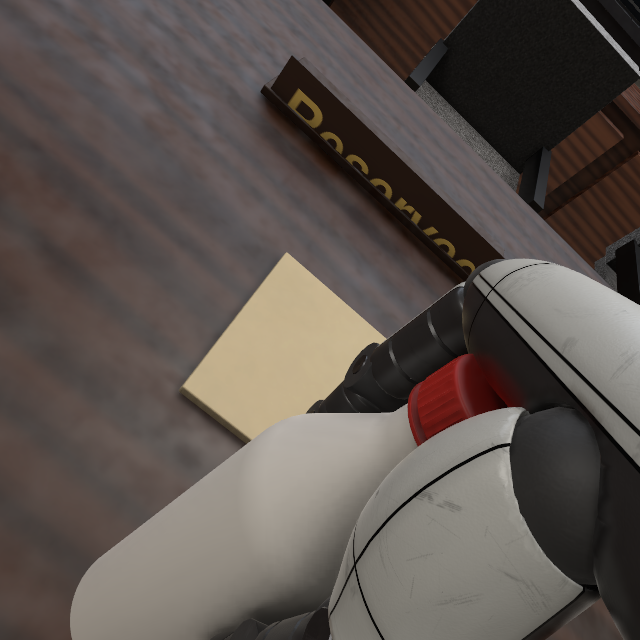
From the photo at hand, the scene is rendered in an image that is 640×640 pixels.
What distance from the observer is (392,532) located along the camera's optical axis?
0.348 feet

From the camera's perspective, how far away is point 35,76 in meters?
0.588

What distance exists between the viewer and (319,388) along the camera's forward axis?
59.0 cm

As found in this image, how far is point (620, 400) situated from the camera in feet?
0.299

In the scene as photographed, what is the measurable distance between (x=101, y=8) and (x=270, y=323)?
0.485m

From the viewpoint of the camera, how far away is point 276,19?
95.8 centimetres

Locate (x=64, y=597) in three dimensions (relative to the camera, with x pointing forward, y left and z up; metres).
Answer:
(0.380, 0.181, -0.197)

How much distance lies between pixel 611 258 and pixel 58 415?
219.4 centimetres

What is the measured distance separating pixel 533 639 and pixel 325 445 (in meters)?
0.075

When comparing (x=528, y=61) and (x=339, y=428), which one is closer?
(x=339, y=428)

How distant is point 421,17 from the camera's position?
92.92 inches

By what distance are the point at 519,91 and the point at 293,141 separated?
140.7 centimetres

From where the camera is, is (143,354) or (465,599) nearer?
(465,599)

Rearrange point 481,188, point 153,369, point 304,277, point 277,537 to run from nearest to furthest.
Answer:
point 277,537 < point 153,369 < point 304,277 < point 481,188

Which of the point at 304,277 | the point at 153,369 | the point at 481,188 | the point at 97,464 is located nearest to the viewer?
the point at 97,464

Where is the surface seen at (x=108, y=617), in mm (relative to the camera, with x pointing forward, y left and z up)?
(226, 89, -125)

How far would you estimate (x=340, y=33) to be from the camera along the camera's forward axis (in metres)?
1.082

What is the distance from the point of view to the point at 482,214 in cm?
105.7

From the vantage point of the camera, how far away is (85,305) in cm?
49.4

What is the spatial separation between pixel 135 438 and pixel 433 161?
808 millimetres

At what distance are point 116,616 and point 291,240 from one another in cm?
53.1

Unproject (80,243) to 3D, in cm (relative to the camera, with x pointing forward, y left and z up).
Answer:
(52.2, 23.3, 7.4)

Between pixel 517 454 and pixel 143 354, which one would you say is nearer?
pixel 517 454
